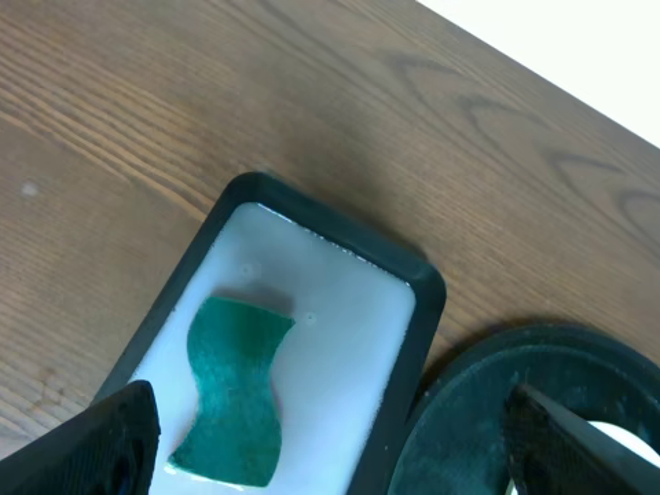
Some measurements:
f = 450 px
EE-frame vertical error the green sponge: down 16.7 centimetres
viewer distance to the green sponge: 28.1 centimetres
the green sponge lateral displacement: left 6.4 centimetres
